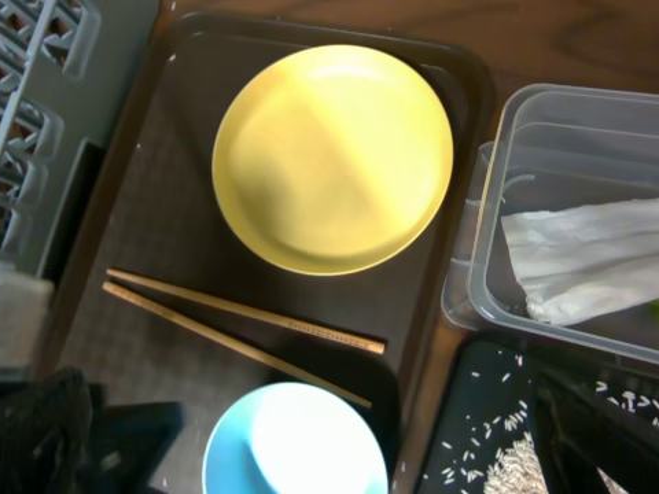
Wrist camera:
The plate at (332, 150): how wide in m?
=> 0.187
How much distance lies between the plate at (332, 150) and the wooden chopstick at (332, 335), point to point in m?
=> 0.147
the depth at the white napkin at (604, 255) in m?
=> 0.289
